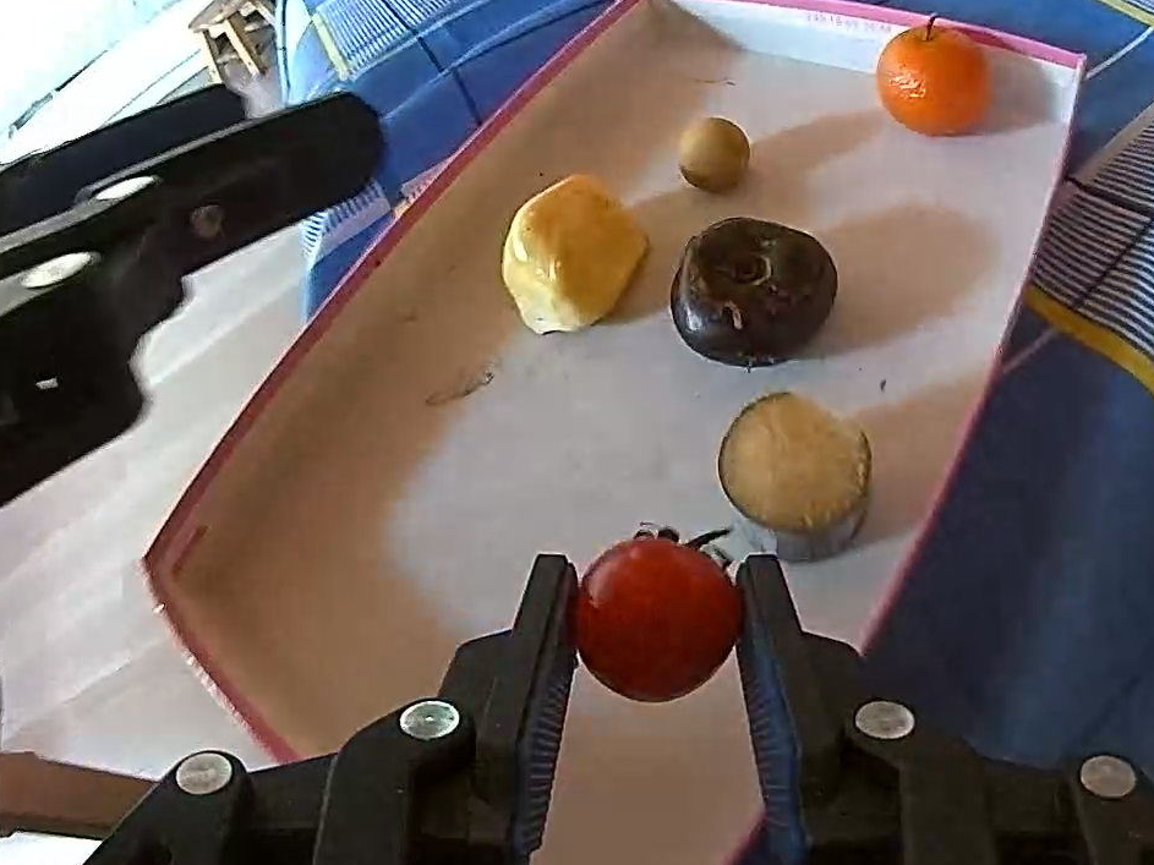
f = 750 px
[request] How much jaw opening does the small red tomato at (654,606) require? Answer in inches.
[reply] 1.0 inches
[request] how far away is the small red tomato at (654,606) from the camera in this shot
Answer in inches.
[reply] 4.1 inches
